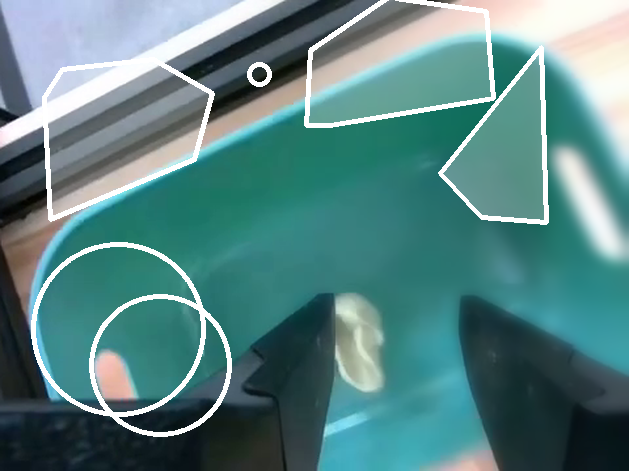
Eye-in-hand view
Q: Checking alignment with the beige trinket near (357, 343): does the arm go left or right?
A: Left.
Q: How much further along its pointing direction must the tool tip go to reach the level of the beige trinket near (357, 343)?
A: 3.6 centimetres.
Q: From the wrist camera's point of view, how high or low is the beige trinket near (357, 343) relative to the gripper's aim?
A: Down 3.3 centimetres.
